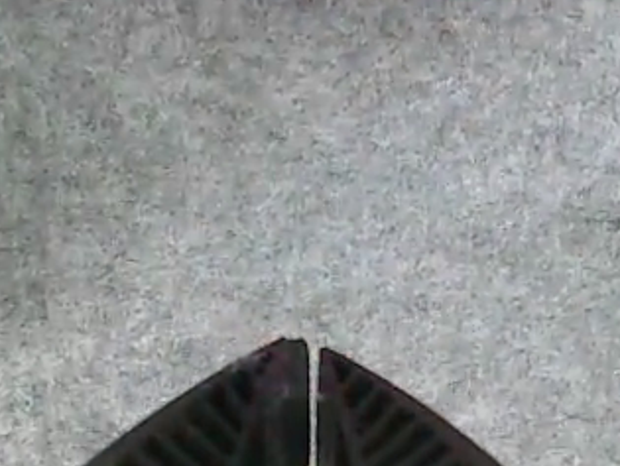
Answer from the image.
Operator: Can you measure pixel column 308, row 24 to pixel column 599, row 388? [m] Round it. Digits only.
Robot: 0.16
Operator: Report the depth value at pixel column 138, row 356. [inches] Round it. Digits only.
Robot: 10
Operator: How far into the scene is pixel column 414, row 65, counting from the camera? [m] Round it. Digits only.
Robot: 0.25
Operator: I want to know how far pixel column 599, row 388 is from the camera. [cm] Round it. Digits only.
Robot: 30
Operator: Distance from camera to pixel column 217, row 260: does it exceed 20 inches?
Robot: No
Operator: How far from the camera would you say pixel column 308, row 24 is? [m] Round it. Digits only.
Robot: 0.24
